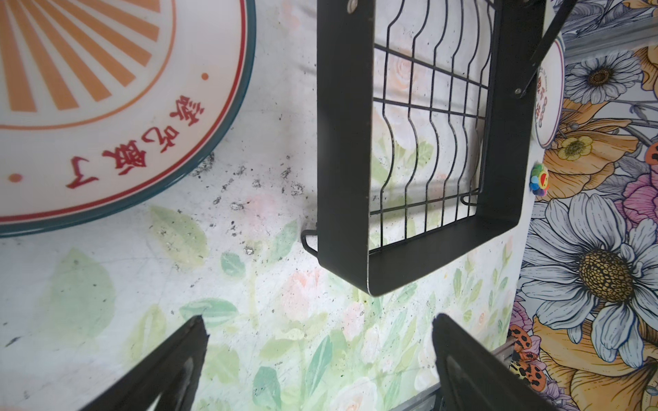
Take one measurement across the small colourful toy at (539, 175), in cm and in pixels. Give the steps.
Real size ≈ 7.2 cm
Edge pixels: (539, 163), (539, 196)
Apparent size = 196 − 163 = 33 px
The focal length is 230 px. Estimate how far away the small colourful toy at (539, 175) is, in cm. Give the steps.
Depth = focal length × real size / apparent size = 230 × 7.2 / 33 = 50.2 cm
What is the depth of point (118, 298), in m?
0.13
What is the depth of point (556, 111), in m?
0.52
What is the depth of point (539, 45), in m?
0.26
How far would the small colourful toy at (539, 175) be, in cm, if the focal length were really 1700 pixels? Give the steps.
Depth = focal length × real size / apparent size = 1700 × 7.2 / 33 = 370.9 cm
